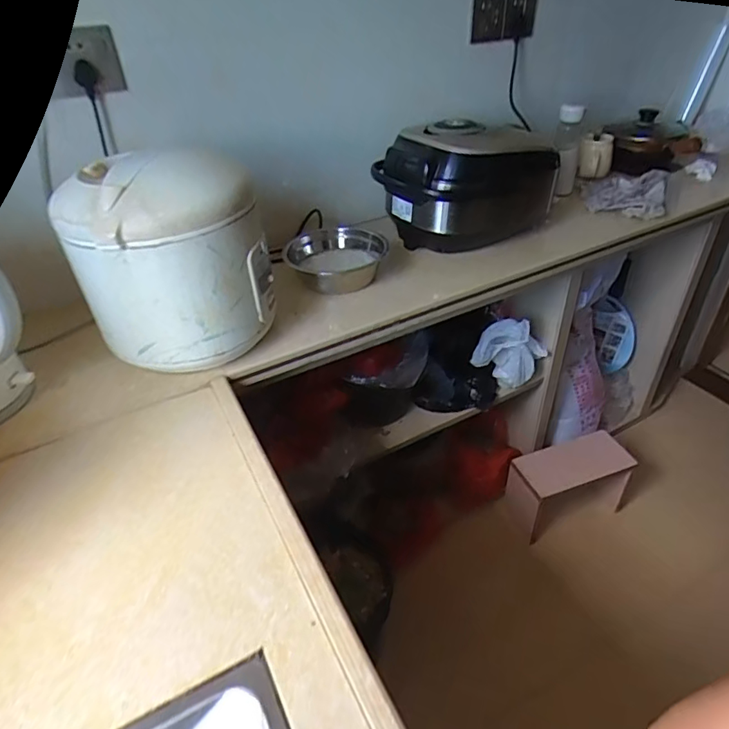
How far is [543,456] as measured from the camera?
1.30m

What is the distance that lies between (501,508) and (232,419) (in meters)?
0.93

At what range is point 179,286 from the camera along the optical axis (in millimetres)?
655

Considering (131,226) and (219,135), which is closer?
(131,226)

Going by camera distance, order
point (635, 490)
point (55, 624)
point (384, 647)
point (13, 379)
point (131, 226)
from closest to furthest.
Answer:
point (55, 624) < point (131, 226) < point (13, 379) < point (384, 647) < point (635, 490)

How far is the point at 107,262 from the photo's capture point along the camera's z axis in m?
0.63

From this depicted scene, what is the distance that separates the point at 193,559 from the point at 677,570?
1276 mm

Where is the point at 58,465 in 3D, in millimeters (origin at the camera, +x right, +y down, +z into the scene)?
(-386, 128, 646)

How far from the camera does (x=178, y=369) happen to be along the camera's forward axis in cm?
73.8

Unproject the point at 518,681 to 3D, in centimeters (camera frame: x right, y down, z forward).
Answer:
(36.3, 74.6, 120.6)

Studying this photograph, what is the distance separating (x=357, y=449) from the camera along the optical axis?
1049 mm

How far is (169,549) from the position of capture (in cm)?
54.6

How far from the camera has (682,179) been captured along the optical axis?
3.934 ft

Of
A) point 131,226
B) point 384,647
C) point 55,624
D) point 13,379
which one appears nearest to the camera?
point 55,624

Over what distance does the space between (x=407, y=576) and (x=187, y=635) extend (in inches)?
37.25

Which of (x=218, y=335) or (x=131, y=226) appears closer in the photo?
(x=131, y=226)

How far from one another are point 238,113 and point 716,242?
4.403ft

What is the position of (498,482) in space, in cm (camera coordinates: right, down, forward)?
(37.0, 32.7, 142.1)

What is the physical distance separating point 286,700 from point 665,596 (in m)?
1.21

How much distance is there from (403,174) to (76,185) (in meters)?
0.56

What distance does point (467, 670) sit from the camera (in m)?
1.23

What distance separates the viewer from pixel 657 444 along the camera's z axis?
1.49 m

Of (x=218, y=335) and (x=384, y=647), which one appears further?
(x=384, y=647)
